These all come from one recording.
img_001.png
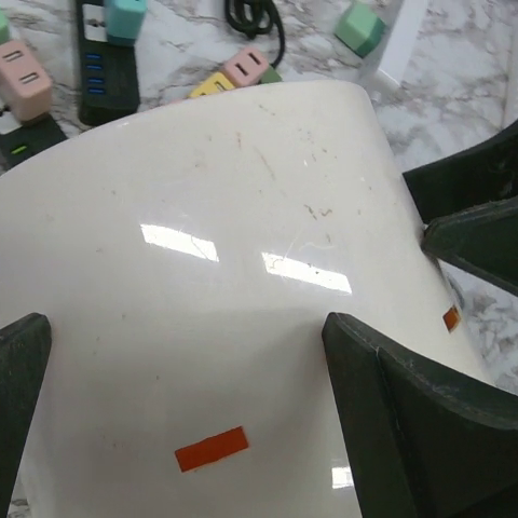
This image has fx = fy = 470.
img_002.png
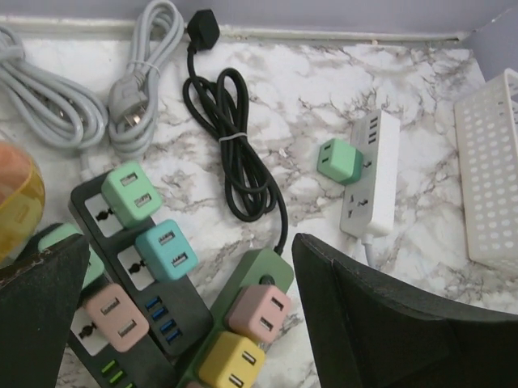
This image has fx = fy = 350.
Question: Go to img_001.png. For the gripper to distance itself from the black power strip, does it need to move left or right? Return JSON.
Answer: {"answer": "right"}

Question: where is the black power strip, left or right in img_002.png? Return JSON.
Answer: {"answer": "left"}

